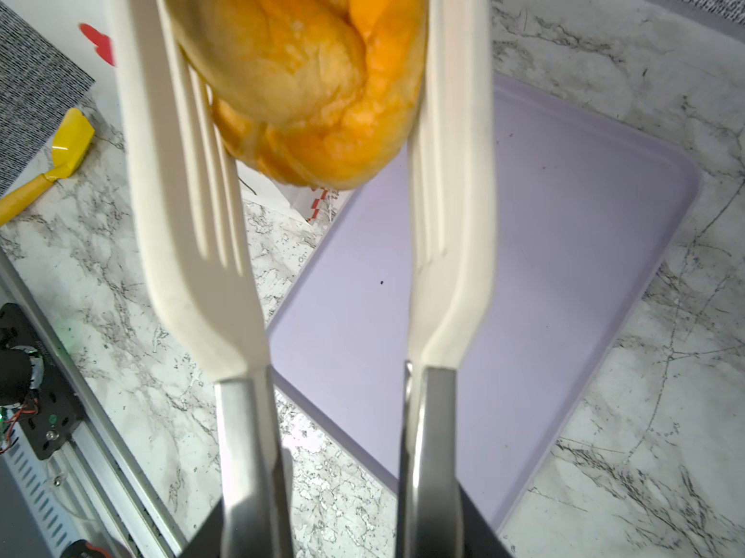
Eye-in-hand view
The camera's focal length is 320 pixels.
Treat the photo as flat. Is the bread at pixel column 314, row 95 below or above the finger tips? above
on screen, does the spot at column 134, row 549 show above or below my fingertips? below
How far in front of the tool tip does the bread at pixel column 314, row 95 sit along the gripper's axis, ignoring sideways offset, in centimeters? 1.7
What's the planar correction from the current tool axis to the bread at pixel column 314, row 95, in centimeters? 0.8 left, 9.0 up
